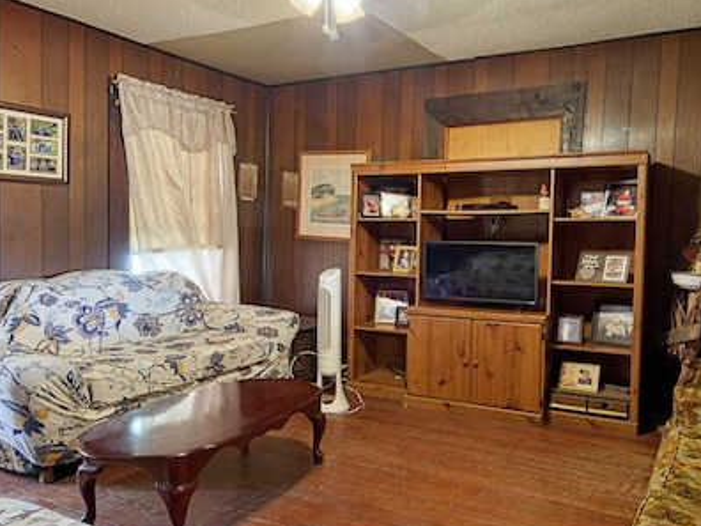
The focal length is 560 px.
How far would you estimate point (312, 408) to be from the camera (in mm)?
2696

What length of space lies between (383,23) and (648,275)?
228cm

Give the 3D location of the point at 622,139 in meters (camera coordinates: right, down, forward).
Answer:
(1.77, -0.81, 3.50)

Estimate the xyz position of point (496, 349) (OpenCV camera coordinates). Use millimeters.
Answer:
(927, 546, 3478)

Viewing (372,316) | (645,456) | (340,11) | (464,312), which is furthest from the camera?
(372,316)

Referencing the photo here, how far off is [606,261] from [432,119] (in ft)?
5.37

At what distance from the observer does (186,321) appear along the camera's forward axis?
377cm

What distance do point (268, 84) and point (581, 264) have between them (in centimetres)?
306

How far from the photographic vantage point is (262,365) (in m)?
3.59

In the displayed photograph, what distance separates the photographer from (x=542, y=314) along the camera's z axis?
3465mm

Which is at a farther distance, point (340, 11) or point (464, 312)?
point (464, 312)

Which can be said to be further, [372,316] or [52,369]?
[372,316]

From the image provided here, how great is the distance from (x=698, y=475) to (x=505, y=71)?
2.96 meters

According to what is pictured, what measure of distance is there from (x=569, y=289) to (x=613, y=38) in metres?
1.65

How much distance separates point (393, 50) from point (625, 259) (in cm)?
209

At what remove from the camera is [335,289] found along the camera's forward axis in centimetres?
378

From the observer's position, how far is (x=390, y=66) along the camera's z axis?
424 cm

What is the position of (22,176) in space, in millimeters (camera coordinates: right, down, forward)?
(-1893, -507, 3383)

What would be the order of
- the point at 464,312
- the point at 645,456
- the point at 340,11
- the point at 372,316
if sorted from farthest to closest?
the point at 372,316, the point at 464,312, the point at 645,456, the point at 340,11

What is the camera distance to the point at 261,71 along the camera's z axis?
452cm

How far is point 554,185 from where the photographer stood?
3.34m

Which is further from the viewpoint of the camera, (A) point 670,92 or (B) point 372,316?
(B) point 372,316

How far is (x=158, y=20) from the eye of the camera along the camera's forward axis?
3.47 metres
